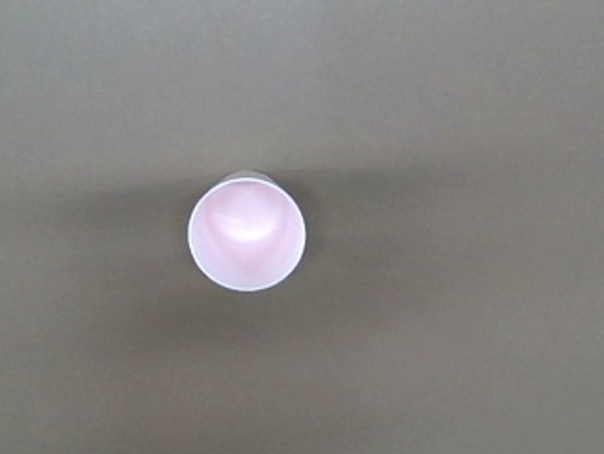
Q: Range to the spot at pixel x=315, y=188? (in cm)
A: It's about 55.8 centimetres away.
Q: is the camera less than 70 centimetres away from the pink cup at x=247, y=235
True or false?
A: true
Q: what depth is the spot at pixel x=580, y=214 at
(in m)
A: Around 0.581 metres.
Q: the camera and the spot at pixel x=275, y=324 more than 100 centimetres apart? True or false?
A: false
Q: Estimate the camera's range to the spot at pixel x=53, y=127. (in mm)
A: It's about 529 millimetres away.
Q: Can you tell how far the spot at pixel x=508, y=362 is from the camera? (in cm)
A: Approximately 61.1 centimetres.
